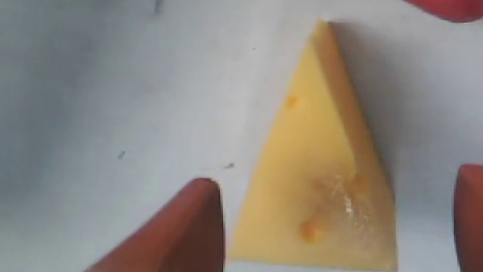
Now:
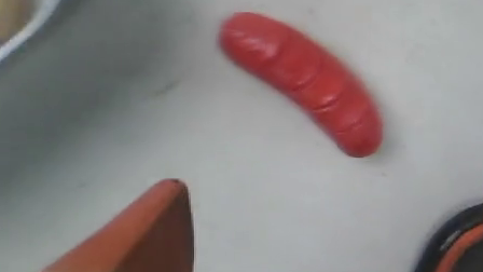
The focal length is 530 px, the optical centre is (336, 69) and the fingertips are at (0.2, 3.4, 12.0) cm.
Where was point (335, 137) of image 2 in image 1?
[415, 1]
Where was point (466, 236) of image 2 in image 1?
out of view
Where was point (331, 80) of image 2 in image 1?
out of view
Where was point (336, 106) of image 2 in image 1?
out of view
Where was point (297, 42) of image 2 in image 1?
out of view
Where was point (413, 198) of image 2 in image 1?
out of view
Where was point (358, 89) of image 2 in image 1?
out of view
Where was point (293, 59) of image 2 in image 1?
out of view
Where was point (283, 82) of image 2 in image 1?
out of view
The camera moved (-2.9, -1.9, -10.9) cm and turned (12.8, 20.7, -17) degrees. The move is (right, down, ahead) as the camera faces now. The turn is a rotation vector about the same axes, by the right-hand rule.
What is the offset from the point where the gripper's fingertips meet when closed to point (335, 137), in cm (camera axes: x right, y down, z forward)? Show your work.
Match in image 1: (415, 1)
Lens distortion: small
Without the rotation = (415, 1) rotated by (-12.8, -20.7, 17) degrees = (222, 117)
Shift in x = 222 - 335 = -113 px
Pixels from centre = 222 - 336 = -114 px
Depth = (focal length · move right - pixels from centre · move ahead) / shift = (530 · (-2.9) - (-114) · (-10.9)) / (-113) = (-1537 - 1242.6) / (-113) = -2779.6 / (-113) = 24.6 cm
Right of the camera = (x - centre x) · depth / focal length = (335 - 336) · 24.6 / 530 = 0.0 cm
Down from the camera = (y - centre y) · depth / focal length = (137 - 69) · 24.6 / 530 = 3.2 cm
Offset = (right, down, depth) - fingertips = (0.0, 3.2, 24.6) - (0.2, 3.4, 12.0) = (-0.2, -0.2, 12.6) cm
Between the fingers? no
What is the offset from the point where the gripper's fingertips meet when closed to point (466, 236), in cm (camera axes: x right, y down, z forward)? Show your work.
Match in image 1: out of view, so can't triangulate
Depth by eye ≈ 26.5 cm
Right of the camera = (x - centre x) · depth / focal length = (466 - 336) · 26.5 / 530 = 6.5 cm
Down from the camera = (y - centre y) · depth / focal length = (236 - 69) · 26.5 / 530 = 8.3 cm
Offset = (right, down, depth) - fingertips = (6.5, 8.3, 26.5) - (0.2, 3.4, 12.0) = (6.3, 4.9, 14.5) cm
Between the fingers? no
